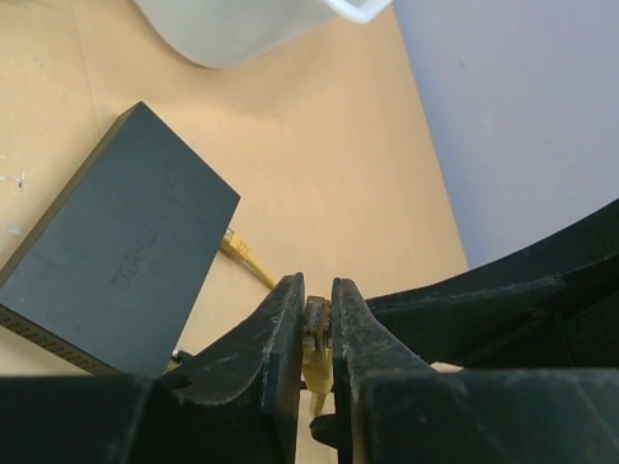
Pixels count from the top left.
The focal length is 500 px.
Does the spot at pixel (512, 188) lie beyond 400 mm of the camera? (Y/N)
Y

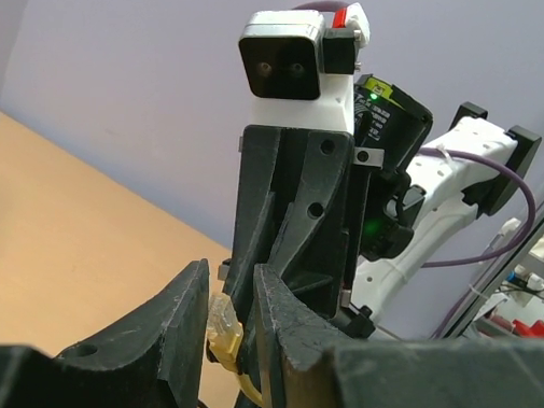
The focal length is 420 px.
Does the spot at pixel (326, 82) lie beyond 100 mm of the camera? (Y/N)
Y

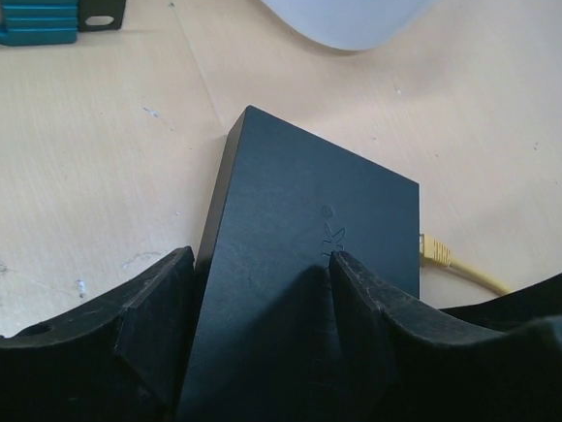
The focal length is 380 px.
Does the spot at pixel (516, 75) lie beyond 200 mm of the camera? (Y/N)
Y

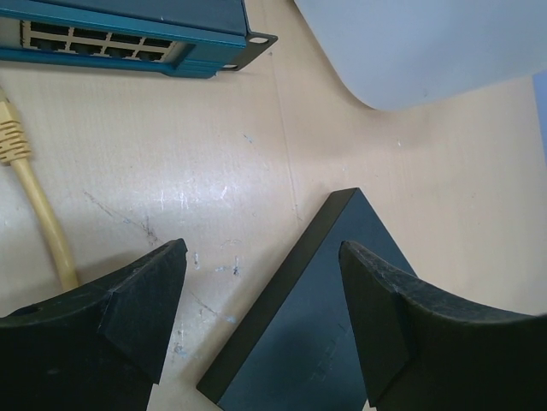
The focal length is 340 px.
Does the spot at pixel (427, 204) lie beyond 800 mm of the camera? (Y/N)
N

